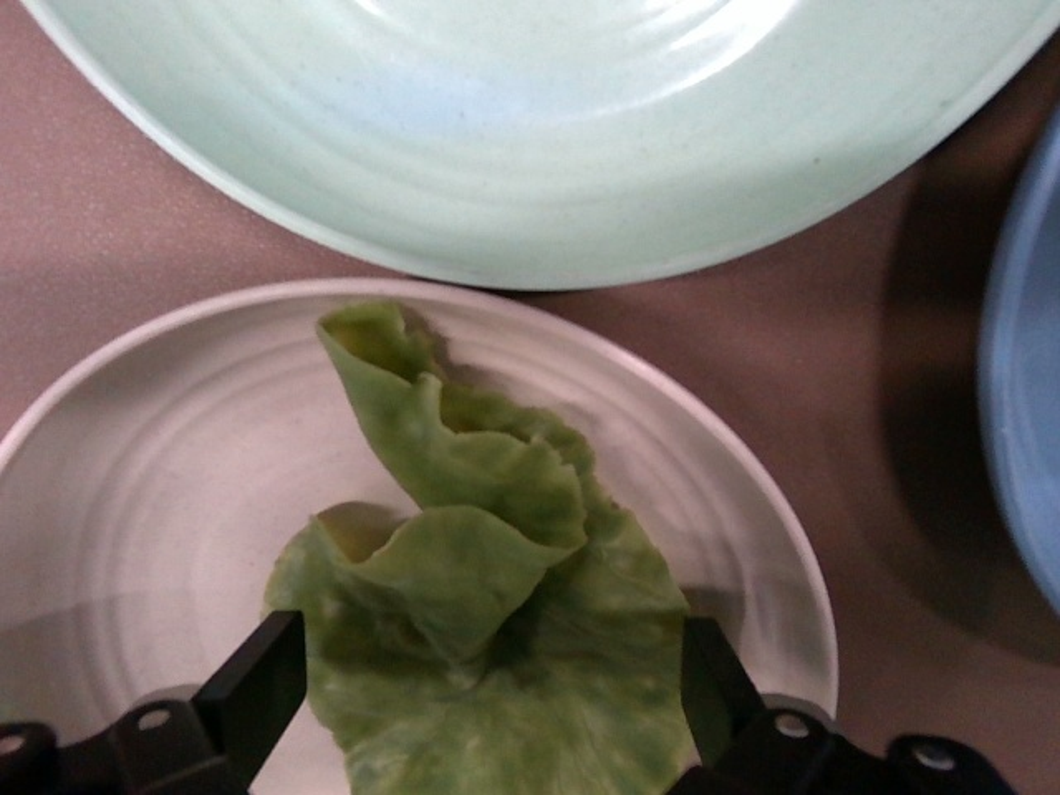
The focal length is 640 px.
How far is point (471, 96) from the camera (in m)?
0.124
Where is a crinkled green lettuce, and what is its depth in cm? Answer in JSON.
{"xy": [494, 633], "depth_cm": 14.8}
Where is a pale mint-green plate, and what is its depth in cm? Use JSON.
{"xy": [535, 144], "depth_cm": 12.4}
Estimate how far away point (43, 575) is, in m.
0.148
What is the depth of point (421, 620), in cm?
14.3
